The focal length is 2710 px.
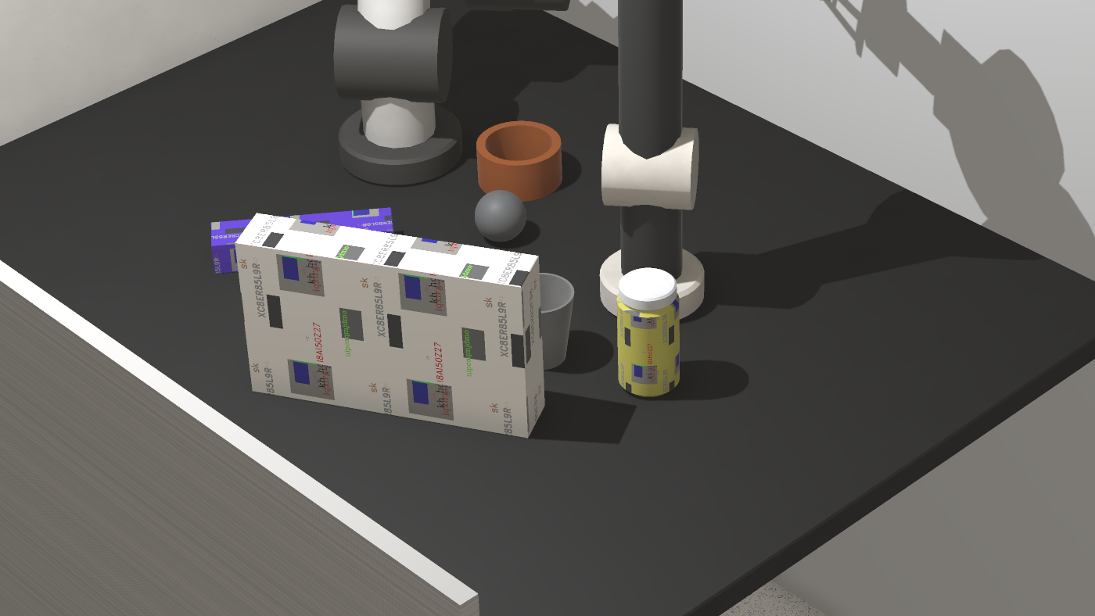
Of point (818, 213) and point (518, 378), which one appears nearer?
point (518, 378)

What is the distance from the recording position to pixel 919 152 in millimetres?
3124

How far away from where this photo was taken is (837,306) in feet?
9.38

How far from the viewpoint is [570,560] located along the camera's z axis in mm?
2537

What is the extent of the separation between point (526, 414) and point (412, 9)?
566 mm

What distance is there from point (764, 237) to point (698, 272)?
14.3 cm

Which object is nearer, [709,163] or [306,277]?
[306,277]

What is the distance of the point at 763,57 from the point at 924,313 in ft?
1.75

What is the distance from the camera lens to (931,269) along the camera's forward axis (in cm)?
290.9

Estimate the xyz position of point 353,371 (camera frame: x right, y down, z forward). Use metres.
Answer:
(-0.195, 0.064, 2.711)

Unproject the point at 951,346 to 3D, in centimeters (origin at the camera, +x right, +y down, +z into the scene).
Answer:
(41.7, 4.0, 279.3)

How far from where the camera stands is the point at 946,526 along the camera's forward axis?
3.38 metres

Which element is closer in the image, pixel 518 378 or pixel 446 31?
pixel 518 378

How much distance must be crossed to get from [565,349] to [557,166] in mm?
333

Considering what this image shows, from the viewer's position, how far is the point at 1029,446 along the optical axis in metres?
3.20

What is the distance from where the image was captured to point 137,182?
122.18 inches

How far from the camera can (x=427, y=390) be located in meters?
2.69
